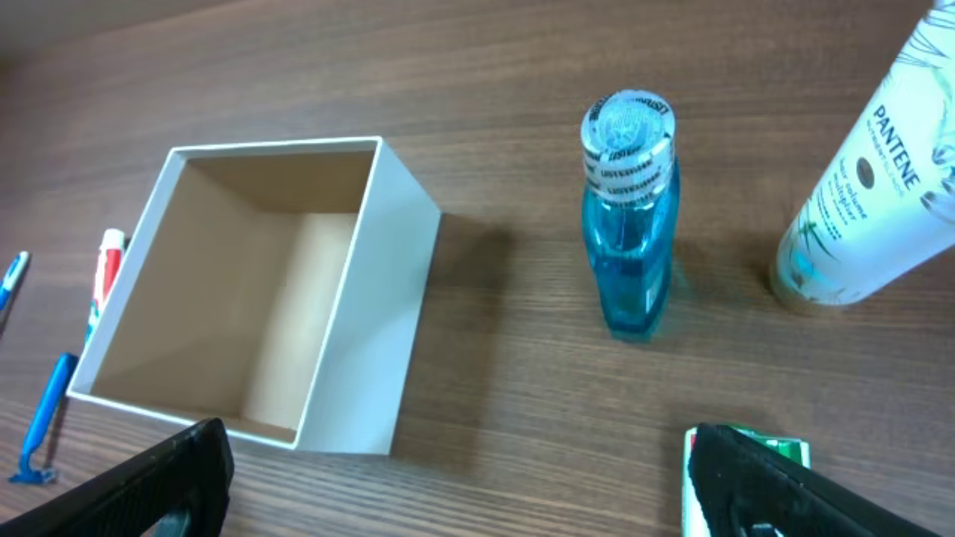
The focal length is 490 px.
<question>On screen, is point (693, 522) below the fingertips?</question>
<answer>yes</answer>
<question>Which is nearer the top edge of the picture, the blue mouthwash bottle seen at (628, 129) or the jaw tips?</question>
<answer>the blue mouthwash bottle seen at (628, 129)</answer>
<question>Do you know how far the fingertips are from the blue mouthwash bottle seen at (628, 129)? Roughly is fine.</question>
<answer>0.12m</answer>
